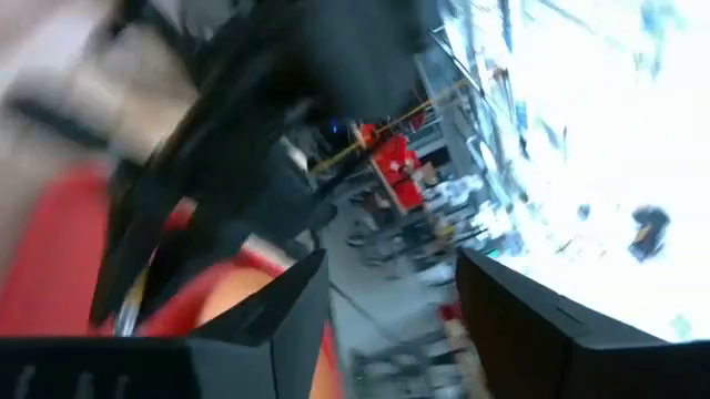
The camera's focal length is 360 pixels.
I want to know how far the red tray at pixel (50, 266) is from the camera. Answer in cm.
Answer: About 25.9 cm.
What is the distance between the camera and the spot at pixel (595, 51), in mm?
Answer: It's about 3023 mm away.
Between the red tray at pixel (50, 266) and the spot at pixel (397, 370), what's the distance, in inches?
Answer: 123.8 in or so.
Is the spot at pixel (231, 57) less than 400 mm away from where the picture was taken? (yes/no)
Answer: yes
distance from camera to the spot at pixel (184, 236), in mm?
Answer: Somewhere near 207 mm.
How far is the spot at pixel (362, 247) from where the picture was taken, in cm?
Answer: Looks like 429.6 cm.
